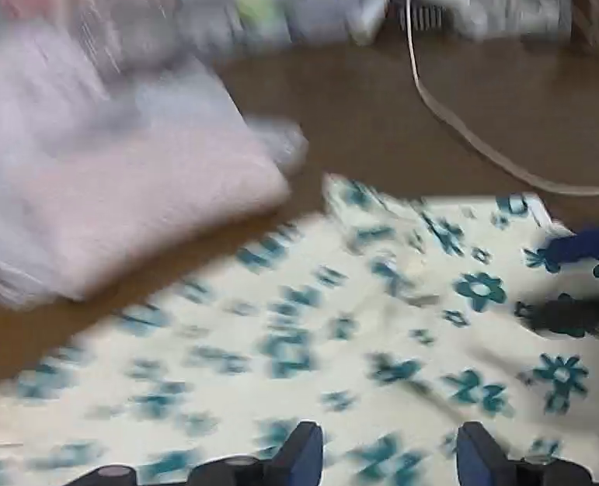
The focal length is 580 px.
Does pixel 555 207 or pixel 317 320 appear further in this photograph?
pixel 555 207

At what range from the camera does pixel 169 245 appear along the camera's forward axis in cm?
37.6

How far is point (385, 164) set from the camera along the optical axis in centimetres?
47.5

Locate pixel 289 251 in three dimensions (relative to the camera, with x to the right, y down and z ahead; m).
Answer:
(-0.006, 0.005, 0.362)

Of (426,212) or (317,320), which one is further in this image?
(426,212)

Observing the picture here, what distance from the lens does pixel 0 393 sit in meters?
0.274

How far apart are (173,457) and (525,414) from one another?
0.166m

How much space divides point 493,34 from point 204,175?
0.582 meters

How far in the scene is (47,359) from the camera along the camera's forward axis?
0.296 m

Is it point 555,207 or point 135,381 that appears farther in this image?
point 555,207

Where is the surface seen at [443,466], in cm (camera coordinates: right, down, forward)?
(6.2, 9.9, 24.0)

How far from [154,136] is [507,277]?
0.900ft

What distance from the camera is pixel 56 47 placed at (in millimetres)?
472

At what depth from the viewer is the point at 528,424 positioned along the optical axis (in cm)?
25.1

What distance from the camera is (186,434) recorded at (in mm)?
256

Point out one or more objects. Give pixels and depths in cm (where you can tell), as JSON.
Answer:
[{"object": "clear bag", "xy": [140, 205]}, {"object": "white cable", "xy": [495, 157]}, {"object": "brown table", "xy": [365, 135], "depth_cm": 52.0}]

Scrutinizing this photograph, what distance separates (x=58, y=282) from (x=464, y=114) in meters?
0.418

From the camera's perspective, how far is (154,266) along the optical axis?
362mm
